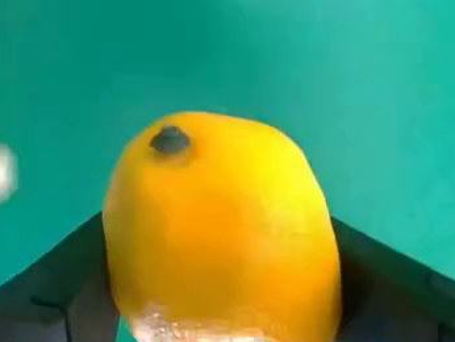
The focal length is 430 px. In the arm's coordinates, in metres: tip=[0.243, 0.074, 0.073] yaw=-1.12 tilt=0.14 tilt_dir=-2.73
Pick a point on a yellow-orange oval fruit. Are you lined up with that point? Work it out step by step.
Yellow-orange oval fruit: pixel (218, 246)
Going straight down, the gripper lands at: (226, 227)
Error right in the image ≈ -0.004 m
Error up in the image ≈ 0.021 m (measured parallel to the ground, though from here the point appears below the landing spot)
Image right, in the arm's axes = (cos(yaw), sin(yaw)) = (cos(-1.12), sin(-1.12)) = (0.436, -0.900)
Image up, in the arm's axes = (-sin(yaw), cos(yaw)) = (0.900, 0.436)
Move = error right × image right + error up × image up = -0.004 × (0.436, -0.900) + 0.021 × (0.900, 0.436) = (0.017, 0.013) m
New position = tip + move = (0.243, 0.074) + (0.017, 0.013) = (0.260, 0.087) m
Length of the move = √(0.017² + 0.013²) = 0.021 m
Lined up (within 0.02 m)? 0.021 ≥ 0.02, so no
